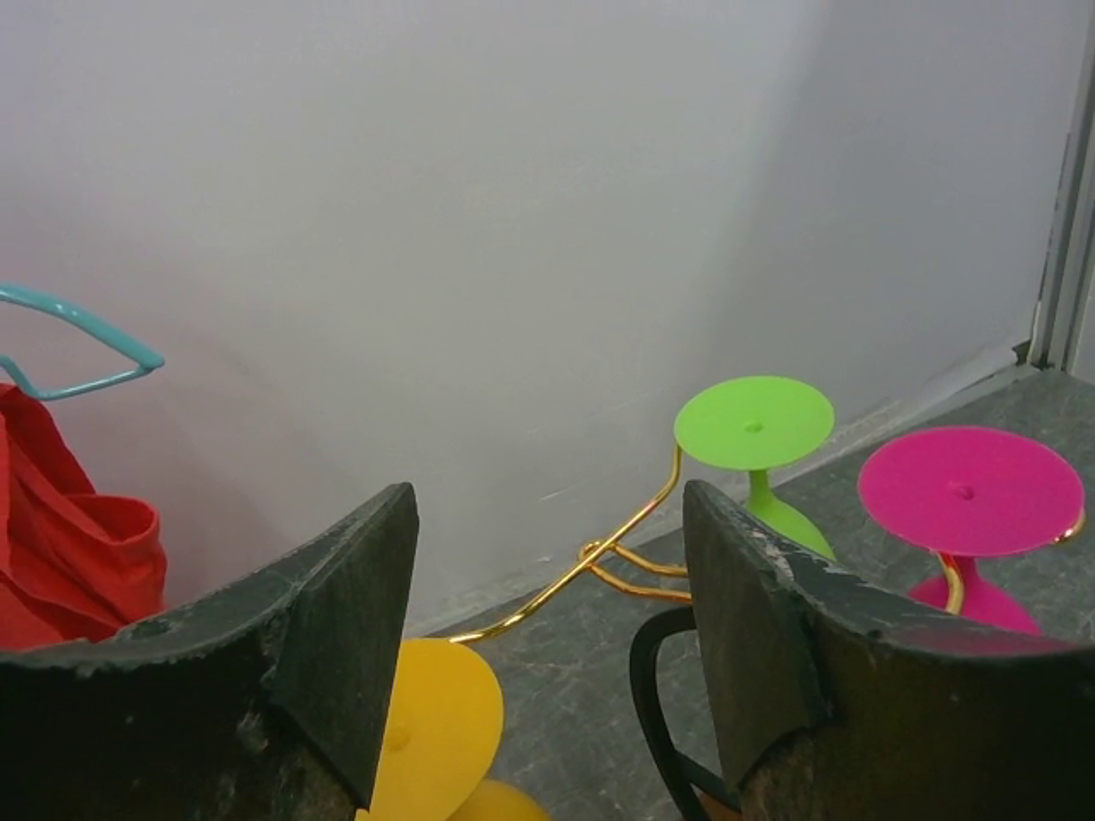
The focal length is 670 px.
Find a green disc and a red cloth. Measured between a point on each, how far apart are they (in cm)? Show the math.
Green disc: at (750, 423), depth ≈ 32.6 cm
Red cloth: at (81, 555), depth ≈ 33.9 cm
Offset across the image ≈ 34.6 cm
Depth offset = 33.9 − 32.6 = 1.3 cm
Total distance = √(offset across the image² + depth offset²) = √(34.6² + 1.3²) = 34.6 cm
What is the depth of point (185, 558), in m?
0.512
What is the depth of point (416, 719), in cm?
23.4
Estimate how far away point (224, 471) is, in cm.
49.0
